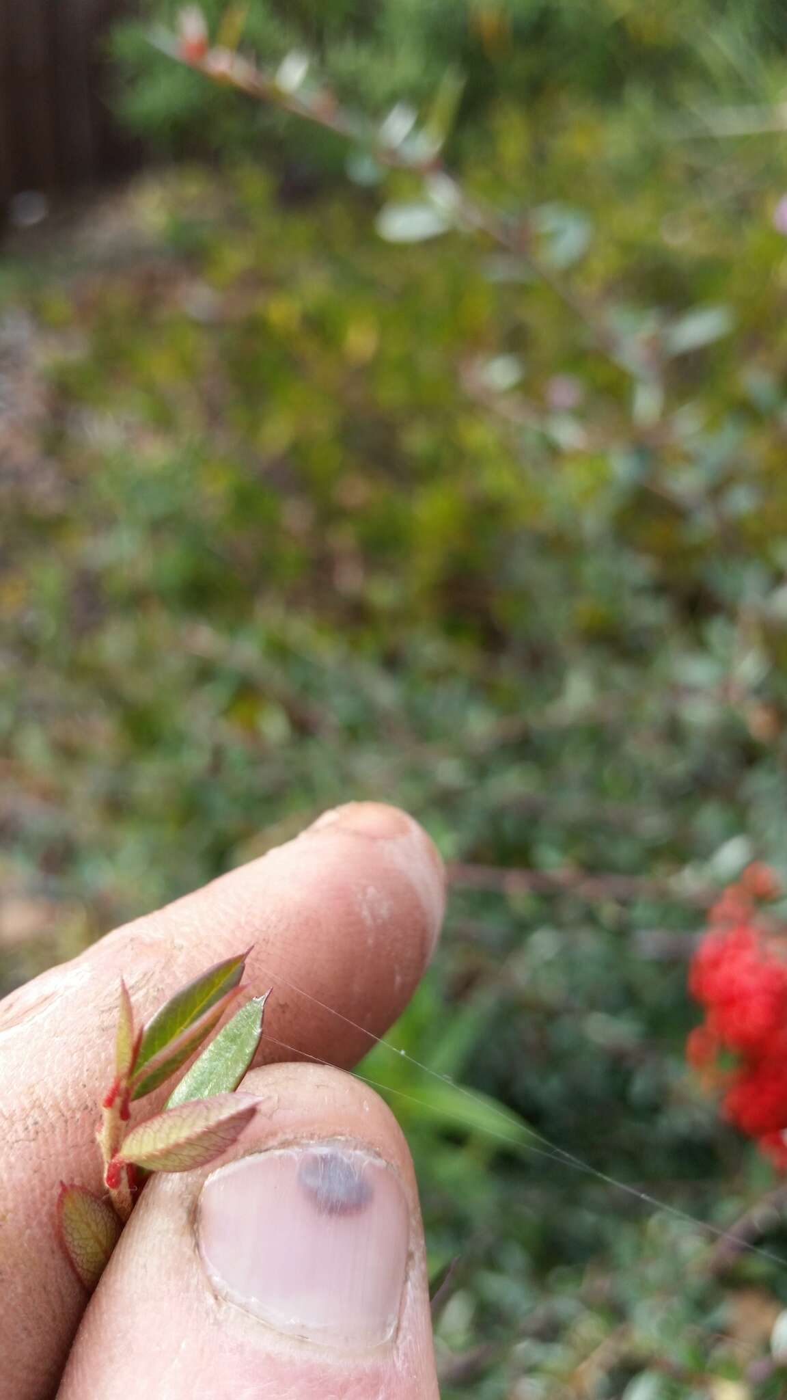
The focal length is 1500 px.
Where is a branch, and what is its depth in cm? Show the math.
Position in the image: (395, 157)
Endpoints: (189, 22), (652, 367)
Size in pixels = sqrt((652 - 189)^2 + (367 - 22)^2) = 577 px
Real size: about 20.0 cm
Depth = focal length * real size / size in pixels = 1500 * 20.0 / 577 = 52.0 cm
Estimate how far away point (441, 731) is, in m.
0.623
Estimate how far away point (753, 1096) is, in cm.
45.2
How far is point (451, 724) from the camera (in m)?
0.618
